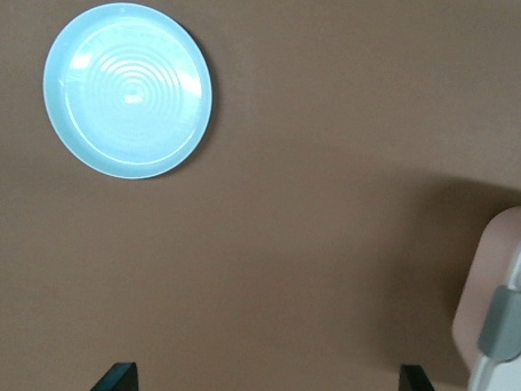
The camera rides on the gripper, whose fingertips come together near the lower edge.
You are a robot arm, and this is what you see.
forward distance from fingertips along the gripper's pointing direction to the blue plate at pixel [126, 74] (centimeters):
34.3
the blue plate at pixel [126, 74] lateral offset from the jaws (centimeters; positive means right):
-17.9
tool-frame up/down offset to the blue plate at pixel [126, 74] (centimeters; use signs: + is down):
-19.6
